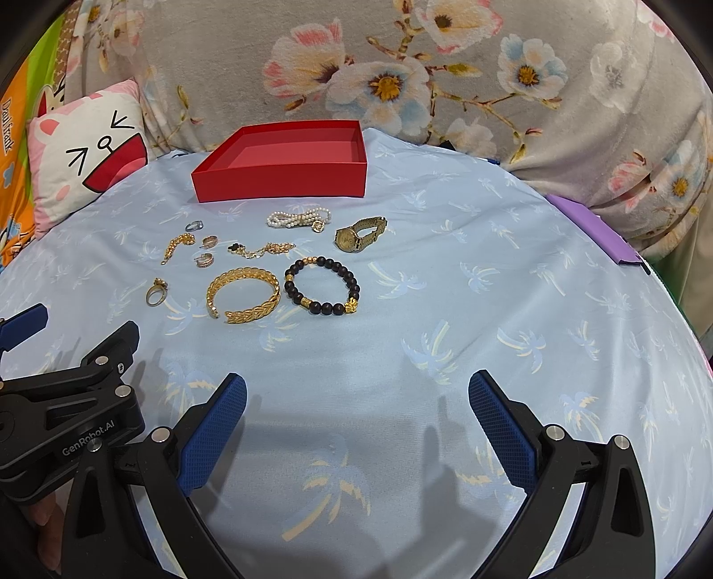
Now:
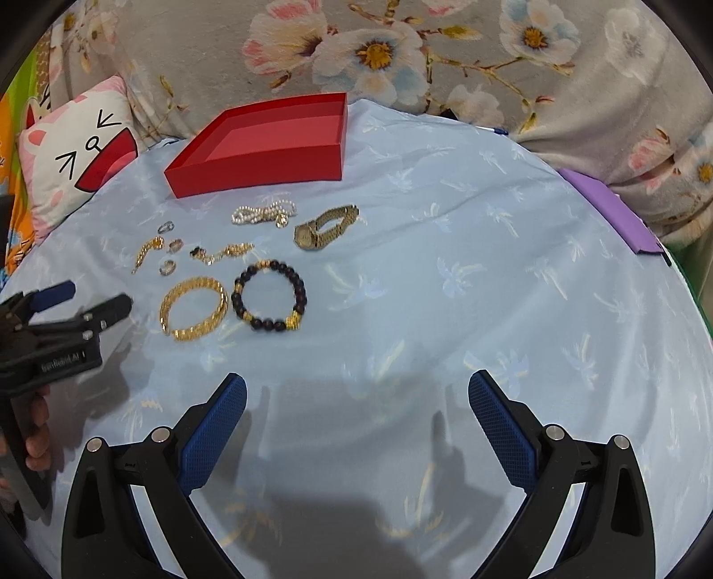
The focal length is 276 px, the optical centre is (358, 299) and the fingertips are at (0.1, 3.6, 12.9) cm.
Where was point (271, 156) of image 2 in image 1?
[302, 169]
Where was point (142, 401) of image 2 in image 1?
[191, 383]
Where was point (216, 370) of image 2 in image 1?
[277, 349]
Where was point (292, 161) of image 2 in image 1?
[321, 175]
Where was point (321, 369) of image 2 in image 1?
[382, 345]
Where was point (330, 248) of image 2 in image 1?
[367, 251]
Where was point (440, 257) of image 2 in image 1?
[462, 261]
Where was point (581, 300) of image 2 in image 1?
[576, 297]
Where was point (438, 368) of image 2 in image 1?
[479, 343]
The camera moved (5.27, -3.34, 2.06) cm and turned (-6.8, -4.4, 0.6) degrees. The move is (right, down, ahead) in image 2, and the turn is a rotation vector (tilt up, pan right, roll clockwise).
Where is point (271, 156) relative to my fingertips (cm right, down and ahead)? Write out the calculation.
Same point in image 1: (302, 169)
Lens distortion: too large to triangulate
Depth by eye ≈ 27.7 cm
Right of the camera ≈ -10.1 cm
Down from the camera ≈ -16.5 cm
Offset = (right, down, depth) - fingertips = (-10.1, -16.5, 27.7) - (0.1, 3.6, 12.9) = (-10.2, -20.1, 14.8) cm
Would the fingertips close on that exact spot? no
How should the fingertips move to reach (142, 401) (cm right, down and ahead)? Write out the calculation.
Same point in image 1: (191, 383)
Lens distortion: too large to triangulate
Depth by eye ≈ 13.2 cm
Right of the camera ≈ -14.3 cm
Down from the camera ≈ 6.8 cm
Offset = (right, down, depth) - fingertips = (-14.3, 6.8, 13.2) - (0.1, 3.6, 12.9) = (-14.4, 3.2, 0.3) cm
Would the fingertips close on that exact spot? no
